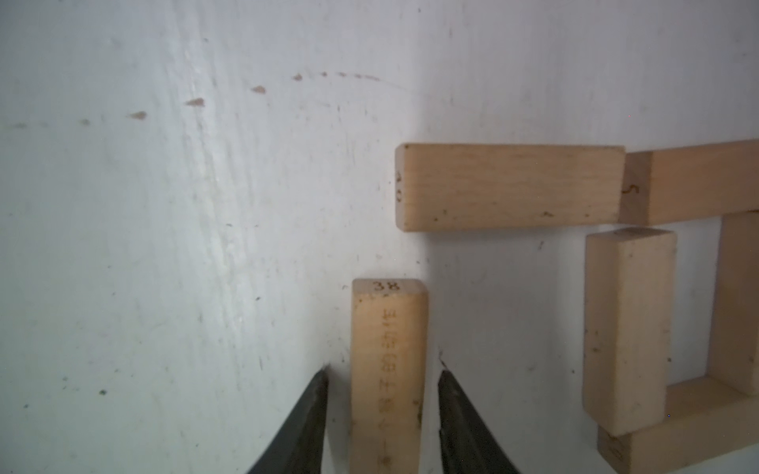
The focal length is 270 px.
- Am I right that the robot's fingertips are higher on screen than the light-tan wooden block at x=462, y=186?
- No.
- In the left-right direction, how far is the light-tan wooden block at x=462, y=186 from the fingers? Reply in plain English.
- The arm's lateral step to align the jaws with the light-tan wooden block at x=462, y=186 is 0.025 meters to the right.
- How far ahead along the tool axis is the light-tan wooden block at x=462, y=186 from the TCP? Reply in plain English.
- In the gripper's forward direction, the gap from the tips to the light-tan wooden block at x=462, y=186 measures 0.016 meters.
